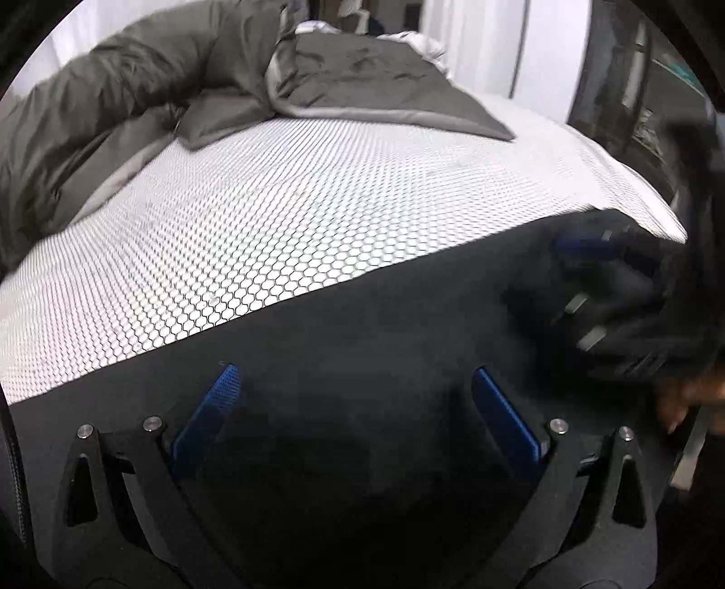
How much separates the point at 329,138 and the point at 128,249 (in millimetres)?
322

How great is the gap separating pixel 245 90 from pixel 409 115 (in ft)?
1.060

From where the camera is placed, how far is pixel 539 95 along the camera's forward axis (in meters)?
1.173

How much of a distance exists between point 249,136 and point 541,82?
6.041ft

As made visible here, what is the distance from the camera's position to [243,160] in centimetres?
34.8

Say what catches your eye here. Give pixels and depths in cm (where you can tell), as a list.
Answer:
- white honeycomb-patterned sheet [271, 217]
- crumpled grey duvet [135, 91]
- grey pillow [385, 81]: 50.8 cm

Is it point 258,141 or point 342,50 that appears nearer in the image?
point 258,141

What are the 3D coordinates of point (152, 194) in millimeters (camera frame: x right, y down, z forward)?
(-300, -132, 307)

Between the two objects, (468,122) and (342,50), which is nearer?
(468,122)

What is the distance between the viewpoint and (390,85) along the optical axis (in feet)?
1.606

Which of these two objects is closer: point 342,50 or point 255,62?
point 255,62

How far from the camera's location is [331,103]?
44.4 centimetres

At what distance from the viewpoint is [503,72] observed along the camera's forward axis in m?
1.263

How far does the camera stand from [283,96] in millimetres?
450

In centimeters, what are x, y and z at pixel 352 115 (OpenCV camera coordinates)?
(-1.1, -30.9, 43.6)

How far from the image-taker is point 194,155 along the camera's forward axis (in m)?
0.380

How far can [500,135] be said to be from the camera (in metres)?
0.406

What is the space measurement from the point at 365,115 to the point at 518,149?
28.1 cm
